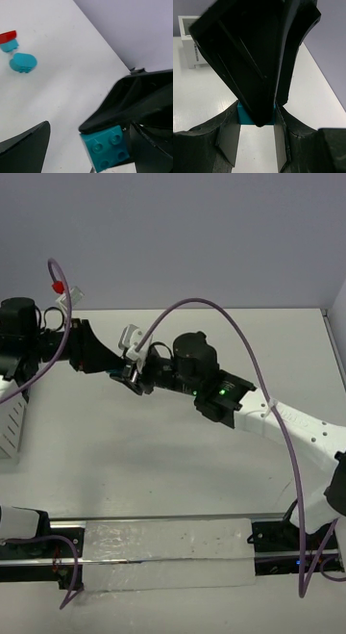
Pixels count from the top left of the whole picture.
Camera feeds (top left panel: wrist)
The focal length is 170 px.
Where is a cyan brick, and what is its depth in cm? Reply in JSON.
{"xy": [107, 149], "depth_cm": 13.8}
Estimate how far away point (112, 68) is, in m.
0.749
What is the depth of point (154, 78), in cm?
15.8
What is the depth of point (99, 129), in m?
0.138
